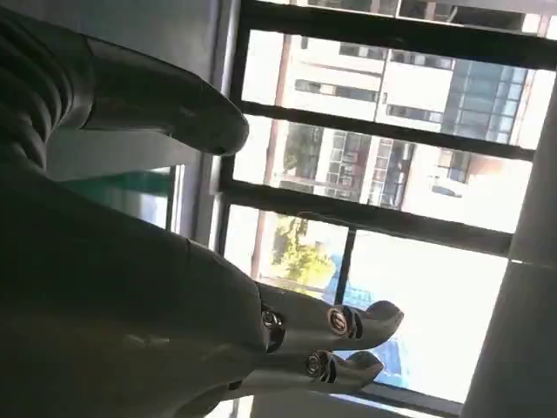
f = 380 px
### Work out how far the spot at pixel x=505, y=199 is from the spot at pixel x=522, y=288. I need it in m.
Approximately 0.50m

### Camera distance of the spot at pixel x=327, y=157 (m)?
Approximately 2.20m

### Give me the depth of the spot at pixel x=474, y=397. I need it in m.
Approximately 2.16m

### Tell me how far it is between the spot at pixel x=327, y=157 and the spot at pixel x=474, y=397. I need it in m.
Approximately 1.69m

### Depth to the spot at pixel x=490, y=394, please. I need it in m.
Approximately 2.13m

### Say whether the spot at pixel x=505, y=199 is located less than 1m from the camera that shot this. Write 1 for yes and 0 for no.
0

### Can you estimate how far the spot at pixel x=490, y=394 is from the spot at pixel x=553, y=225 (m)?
Approximately 1.07m

